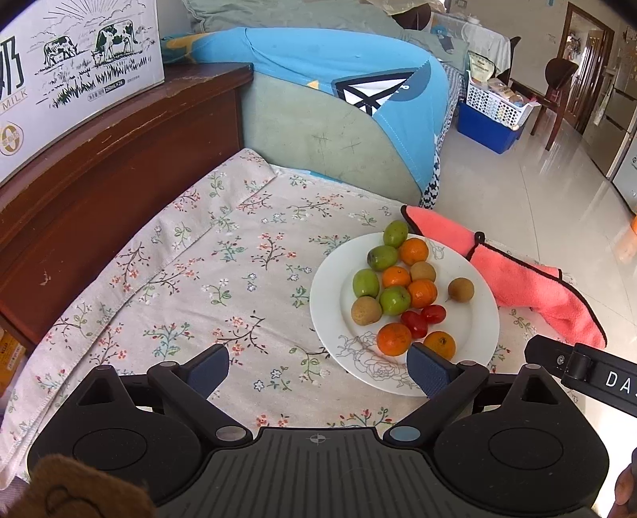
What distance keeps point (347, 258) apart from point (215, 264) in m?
0.15

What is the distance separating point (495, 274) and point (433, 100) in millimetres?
237

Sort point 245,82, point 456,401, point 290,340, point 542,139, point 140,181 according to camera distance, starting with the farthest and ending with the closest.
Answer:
1. point 542,139
2. point 245,82
3. point 140,181
4. point 290,340
5. point 456,401

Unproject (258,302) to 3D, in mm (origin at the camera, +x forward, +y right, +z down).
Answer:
(298, -61, 27)

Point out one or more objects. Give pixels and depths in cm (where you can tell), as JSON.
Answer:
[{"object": "dark wooden cabinet", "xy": [100, 167], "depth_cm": 23.1}, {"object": "milk carton box", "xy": [72, 68]}, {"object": "white plate", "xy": [476, 315], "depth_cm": 28.8}, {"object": "pink towel", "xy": [518, 279], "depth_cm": 30.3}]

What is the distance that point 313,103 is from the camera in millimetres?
384

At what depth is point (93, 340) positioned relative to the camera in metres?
0.24

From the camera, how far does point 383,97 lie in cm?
33.7

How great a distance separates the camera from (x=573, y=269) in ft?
2.78

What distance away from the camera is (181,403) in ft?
0.23

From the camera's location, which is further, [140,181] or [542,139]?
[542,139]

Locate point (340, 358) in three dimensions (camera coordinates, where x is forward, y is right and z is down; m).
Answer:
(0.252, 0.019, 0.072)

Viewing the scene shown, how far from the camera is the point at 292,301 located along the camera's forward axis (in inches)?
11.97

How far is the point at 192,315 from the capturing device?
0.928ft

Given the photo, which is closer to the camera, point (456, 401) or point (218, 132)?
point (456, 401)

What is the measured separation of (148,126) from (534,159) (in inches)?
82.79

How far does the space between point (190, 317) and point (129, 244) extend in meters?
0.12

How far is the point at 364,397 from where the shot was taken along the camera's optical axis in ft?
0.79
